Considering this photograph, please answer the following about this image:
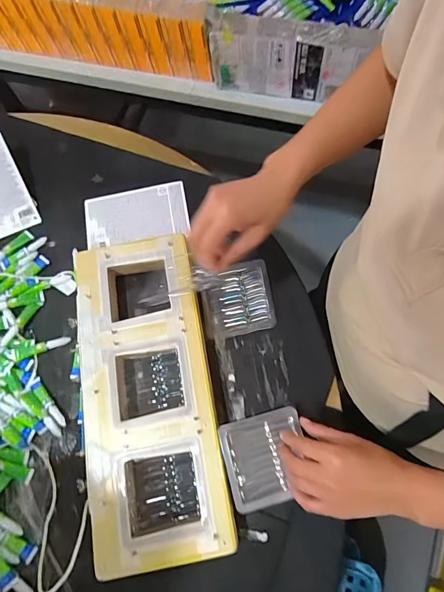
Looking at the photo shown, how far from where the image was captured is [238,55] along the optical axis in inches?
24.55

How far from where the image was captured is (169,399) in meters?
0.50

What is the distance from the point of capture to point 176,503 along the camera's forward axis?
459 mm

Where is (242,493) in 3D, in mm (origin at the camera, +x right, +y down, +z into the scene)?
(26, 243, 454)

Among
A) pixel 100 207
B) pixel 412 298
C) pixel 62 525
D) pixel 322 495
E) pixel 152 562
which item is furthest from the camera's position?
pixel 100 207

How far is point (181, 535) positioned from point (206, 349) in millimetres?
229

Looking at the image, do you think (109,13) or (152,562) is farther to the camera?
(109,13)

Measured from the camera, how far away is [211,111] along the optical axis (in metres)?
0.73

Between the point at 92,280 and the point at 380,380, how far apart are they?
1.363ft

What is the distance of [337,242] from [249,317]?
3.129 ft

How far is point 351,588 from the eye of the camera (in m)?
0.70

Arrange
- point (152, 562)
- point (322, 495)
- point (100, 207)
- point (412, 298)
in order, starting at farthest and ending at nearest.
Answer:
point (100, 207) → point (152, 562) → point (322, 495) → point (412, 298)

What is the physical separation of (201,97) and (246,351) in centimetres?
48.9

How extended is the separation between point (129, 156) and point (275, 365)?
0.45 meters

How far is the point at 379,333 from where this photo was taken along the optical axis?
1.251 ft

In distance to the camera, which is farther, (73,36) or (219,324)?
(73,36)

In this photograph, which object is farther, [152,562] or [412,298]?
[152,562]

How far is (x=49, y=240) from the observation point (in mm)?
624

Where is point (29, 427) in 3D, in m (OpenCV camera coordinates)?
(-0.261, 0.179, 0.518)

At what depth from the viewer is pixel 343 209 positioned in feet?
4.43

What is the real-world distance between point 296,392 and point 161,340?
0.661 ft

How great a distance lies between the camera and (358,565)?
71.6cm

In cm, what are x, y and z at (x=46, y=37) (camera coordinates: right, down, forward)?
(-33.5, -49.3, 73.5)
